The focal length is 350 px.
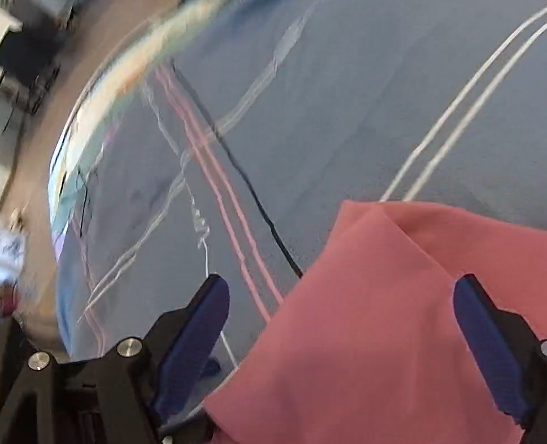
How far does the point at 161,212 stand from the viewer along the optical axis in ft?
1.253

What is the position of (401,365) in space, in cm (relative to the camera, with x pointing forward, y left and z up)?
(13.9, -5.4, -6.6)

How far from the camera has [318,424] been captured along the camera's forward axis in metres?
0.152

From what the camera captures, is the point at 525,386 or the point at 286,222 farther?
the point at 286,222

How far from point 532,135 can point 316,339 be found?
152mm

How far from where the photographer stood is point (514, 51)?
0.499 feet

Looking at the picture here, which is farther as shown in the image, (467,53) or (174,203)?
(174,203)

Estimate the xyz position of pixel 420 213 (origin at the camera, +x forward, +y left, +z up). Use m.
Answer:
(0.153, -0.069, 0.003)

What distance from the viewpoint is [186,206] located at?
1.144 feet

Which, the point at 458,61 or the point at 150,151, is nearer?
the point at 458,61

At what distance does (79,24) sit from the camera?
3.325 m

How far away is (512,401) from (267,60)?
1.343 ft

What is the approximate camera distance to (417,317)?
0.141 meters

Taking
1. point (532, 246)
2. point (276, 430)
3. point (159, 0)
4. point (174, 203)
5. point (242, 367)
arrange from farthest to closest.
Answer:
point (159, 0)
point (174, 203)
point (242, 367)
point (276, 430)
point (532, 246)

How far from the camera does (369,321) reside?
0.503ft

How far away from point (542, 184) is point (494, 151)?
31 mm

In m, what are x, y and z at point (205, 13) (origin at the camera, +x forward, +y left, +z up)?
(0.557, 0.143, 0.379)

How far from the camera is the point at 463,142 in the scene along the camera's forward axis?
0.514 ft

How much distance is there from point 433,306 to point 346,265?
48mm

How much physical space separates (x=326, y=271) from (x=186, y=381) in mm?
101

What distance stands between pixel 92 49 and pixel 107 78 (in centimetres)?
239.9

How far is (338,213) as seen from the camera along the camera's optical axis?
0.594 feet

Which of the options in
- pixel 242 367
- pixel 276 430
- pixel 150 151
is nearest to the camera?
pixel 276 430
